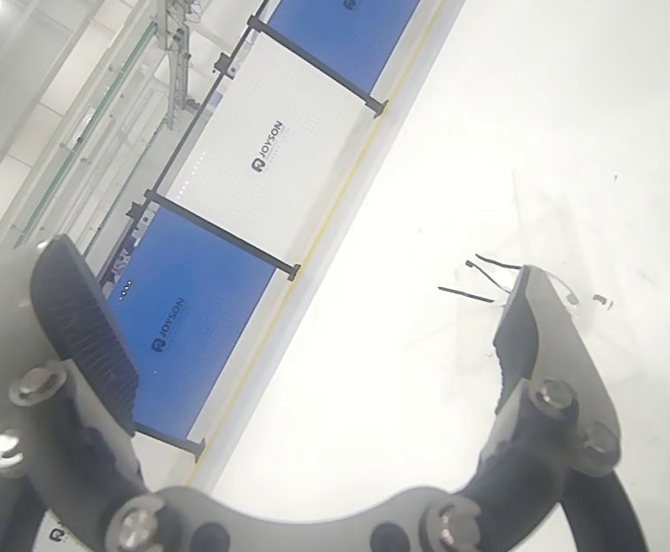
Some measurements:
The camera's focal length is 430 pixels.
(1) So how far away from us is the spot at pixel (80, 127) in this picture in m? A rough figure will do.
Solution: 5.5 meters
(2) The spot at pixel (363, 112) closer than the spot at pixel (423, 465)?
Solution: no
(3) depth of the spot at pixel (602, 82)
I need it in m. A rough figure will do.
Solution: 0.3 meters
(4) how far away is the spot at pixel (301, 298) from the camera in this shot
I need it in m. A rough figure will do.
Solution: 2.8 meters
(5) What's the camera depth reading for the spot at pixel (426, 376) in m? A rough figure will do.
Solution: 0.3 meters
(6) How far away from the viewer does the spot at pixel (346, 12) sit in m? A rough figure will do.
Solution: 3.1 meters
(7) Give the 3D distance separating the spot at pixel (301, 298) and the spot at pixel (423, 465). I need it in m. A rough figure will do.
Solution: 2.6 meters
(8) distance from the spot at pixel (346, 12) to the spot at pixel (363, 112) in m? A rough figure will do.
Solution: 0.8 meters
